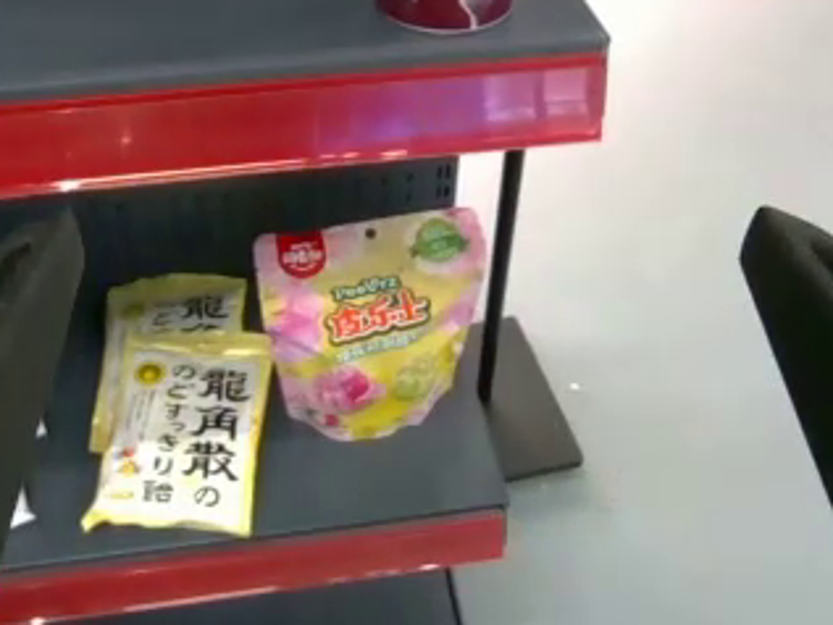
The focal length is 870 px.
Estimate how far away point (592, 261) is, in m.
1.656
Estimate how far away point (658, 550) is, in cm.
128.2
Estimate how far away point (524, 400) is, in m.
1.404
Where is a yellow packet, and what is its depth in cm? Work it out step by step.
Position in the image: (177, 468)
Edge pixels: (119, 424), (259, 443)
Size in the image = √((259 - 119)² + (443 - 424)²) = 141 px
Actual size ≈ 11.9 cm
Distance from the camera = focal length · actual size / size in the image = 870 · 11.9 / 141 = 73.4 cm
